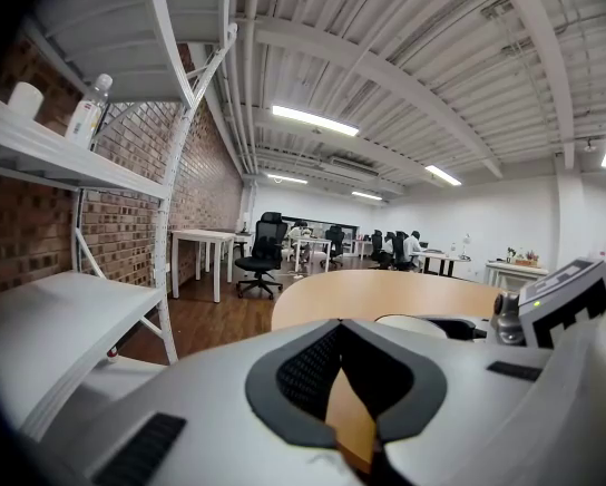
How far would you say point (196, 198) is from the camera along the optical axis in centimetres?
209.5

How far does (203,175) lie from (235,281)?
1.57 meters

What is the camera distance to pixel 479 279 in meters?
2.38

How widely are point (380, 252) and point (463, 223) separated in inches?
85.83

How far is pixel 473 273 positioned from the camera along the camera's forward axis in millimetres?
2510

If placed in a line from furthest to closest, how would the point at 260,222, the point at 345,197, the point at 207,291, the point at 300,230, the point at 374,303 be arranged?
the point at 345,197
the point at 300,230
the point at 260,222
the point at 207,291
the point at 374,303

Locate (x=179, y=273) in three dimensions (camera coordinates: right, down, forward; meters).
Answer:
(-1.456, 0.359, 1.806)

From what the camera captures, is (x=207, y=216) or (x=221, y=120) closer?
(x=221, y=120)

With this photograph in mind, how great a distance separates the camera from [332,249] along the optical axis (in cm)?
401.2

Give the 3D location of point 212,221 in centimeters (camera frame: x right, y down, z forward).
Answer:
(-161.3, -37.3, 286.2)

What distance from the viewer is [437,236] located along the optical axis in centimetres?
344.4

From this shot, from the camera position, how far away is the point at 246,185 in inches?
179.22

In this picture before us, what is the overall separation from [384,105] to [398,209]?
352.7 centimetres

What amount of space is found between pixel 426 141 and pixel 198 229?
4.04 metres

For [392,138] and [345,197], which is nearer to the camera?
[392,138]

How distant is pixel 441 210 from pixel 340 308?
4.62m

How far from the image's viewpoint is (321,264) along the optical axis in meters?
4.22

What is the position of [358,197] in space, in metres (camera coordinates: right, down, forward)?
(1.631, -1.366, 4.732)

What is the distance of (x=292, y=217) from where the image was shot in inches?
181.65

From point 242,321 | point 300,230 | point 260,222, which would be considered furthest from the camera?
point 300,230

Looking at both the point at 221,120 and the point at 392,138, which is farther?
the point at 392,138

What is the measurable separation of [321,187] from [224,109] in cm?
305.3

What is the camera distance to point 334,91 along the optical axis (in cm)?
175.1
